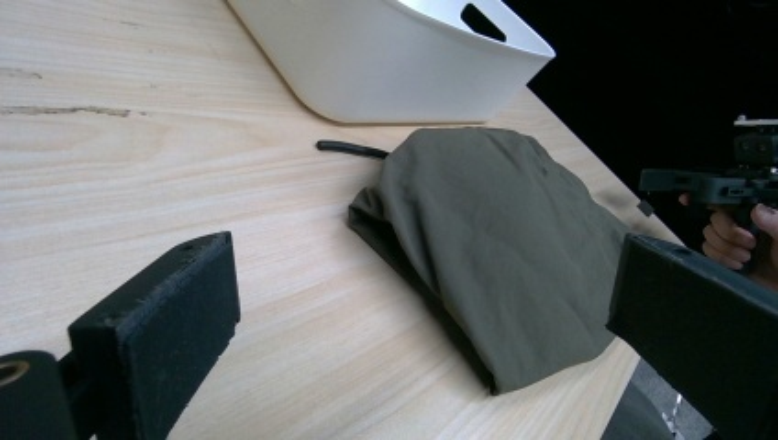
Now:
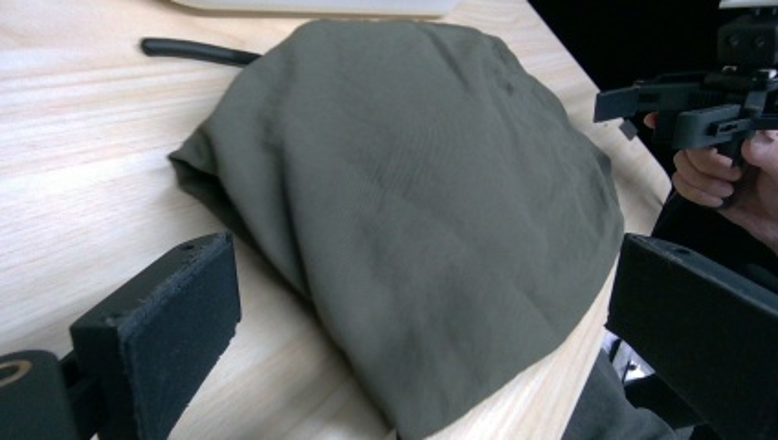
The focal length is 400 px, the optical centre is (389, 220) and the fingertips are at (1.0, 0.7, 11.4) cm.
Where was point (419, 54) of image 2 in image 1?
[485, 148]
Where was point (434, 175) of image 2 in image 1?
[505, 221]
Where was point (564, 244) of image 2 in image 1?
[594, 278]
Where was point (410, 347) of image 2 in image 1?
[497, 325]
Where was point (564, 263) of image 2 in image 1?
[595, 290]
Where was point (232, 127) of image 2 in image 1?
[389, 188]
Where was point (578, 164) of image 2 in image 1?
[601, 226]
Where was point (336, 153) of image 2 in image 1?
[446, 205]
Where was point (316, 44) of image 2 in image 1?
[424, 142]
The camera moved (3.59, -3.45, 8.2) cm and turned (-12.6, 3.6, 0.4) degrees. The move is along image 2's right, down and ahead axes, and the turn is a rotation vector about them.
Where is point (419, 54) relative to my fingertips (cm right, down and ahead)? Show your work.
Match in image 1: (485, 148)
Lens distortion: small
With the camera's turn undone = (485, 148) rotated by (12.6, -3.6, -0.4) degrees = (463, 53)
Disparity in x = 463 − 419 = 44 px
Pixels from centre = 463 − 389 = 74 px
Depth = (focal length × move right − pixels from centre × move ahead) / disparity = (400 × 3.59 − 74 × 8.2) / 44 = (1436 − 606.8) / 44 = 829.2 / 44 = 18.8 cm
Right of the camera = (x − centre x) × depth / focal length = (419 − 389) × 18.8 / 400 = 1.4 cm
Down from the camera = (y − centre y) × depth / focal length = (54 − 220) × 18.8 / 400 = -7.8 cm
From the fingertips = (right, down, depth) − fingertips = (1.4, -7.8, 18.8) − (1.0, 0.7, 11.4) = (0.4, -8.5, 7.4) cm
Between the fingers? no
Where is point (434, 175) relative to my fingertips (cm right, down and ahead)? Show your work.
Match in image 1: (505, 221)
Lens distortion: small
With the camera's turn undone = (505, 221) rotated by (12.6, -3.6, -0.4) degrees = (480, 132)
Disparity in x = 480 − 434 = 46 px
Pixels from centre = 480 − 389 = 91 px
Depth = (focal length × move right − pixels from centre × move ahead) / disparity = (400 × 3.59 − 91 × 8.2) / 46 = (1436 − 746.2) / 46 = 689.8 / 46 = 15.0 cm
Right of the camera = (x − centre x) × depth / focal length = (434 − 389) × 15.0 / 400 = 1.7 cm
Down from the camera = (y − centre y) × depth / focal length = (175 − 220) × 15.0 / 400 = -1.7 cm
From the fingertips = (right, down, depth) − fingertips = (1.7, -1.7, 15.0) − (1.0, 0.7, 11.4) = (0.7, -2.4, 3.6) cm
Between the fingers? no
